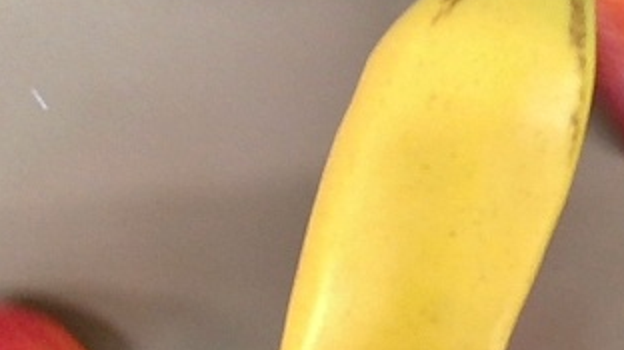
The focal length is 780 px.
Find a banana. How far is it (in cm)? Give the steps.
Pixel: (459, 145)
Edge pixels: (294, 280), (505, 344)
Span in pixels = sqrt((505 - 294)^2 + (344 - 280)^2) = 220 px
Real span: about 3.3 cm
Distance from the camera = focal length * real span / span in pixels = 780 * 3.3 / 220 = 11.7 cm
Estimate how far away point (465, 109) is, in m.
0.11
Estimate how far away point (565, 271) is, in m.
0.30
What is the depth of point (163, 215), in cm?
29.2
